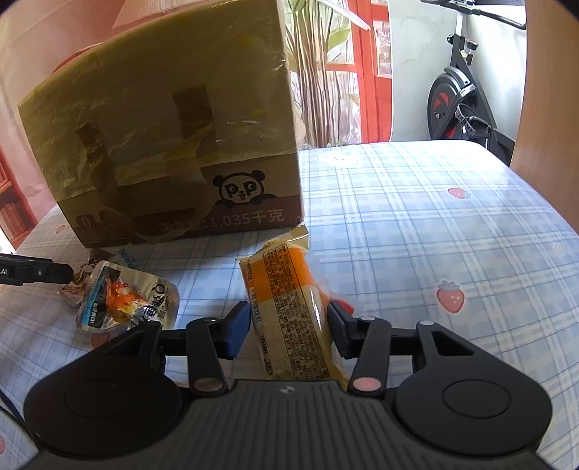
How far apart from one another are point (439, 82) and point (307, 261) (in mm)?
1478

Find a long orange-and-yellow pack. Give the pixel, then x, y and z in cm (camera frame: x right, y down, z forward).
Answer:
[289,307], at (0.2, 3.1, 12.1)

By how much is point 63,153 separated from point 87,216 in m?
0.08

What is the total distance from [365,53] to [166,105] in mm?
538

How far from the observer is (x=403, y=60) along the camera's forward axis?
3.941ft

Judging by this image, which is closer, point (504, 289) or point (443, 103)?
point (504, 289)

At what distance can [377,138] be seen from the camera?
2.119 feet

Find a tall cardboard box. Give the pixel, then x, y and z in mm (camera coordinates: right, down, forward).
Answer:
[163, 144], at (-106, -82, 206)

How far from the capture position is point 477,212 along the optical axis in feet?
0.81

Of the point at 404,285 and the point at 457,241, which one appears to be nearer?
the point at 404,285

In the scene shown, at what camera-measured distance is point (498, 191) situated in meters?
0.27

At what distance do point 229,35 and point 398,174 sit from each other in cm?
26.3

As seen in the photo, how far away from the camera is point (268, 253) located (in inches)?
5.64

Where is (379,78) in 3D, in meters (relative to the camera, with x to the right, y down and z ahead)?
(0.228, -0.394, 0.548)

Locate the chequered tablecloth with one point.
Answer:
(434,216)

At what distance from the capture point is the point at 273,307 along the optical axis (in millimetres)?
123

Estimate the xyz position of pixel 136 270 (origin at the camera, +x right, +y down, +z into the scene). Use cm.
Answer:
(-12.8, 2.7, 20.8)

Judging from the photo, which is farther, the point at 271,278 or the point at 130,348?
the point at 271,278

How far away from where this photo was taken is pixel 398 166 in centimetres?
34.3

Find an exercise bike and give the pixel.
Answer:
(460, 101)

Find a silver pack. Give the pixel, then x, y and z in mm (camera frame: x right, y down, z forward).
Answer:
[126,300], at (-130, 50, 191)

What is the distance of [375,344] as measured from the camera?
0.07 meters
